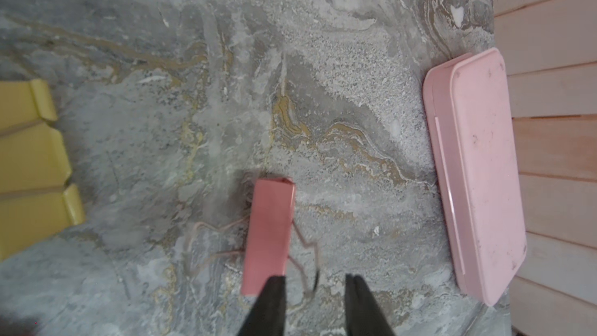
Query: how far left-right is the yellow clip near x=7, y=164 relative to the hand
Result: left 10.0 centimeters
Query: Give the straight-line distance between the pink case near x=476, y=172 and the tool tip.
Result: 18.0 centimeters
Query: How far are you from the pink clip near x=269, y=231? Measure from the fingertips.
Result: 5.1 centimeters
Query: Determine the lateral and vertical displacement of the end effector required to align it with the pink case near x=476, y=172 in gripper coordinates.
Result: right 12.7 centimeters, down 3.6 centimeters
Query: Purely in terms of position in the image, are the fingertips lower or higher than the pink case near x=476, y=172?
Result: lower
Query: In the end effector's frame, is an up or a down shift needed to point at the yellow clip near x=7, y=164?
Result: up
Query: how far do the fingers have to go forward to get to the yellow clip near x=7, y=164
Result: 1.0 centimeters
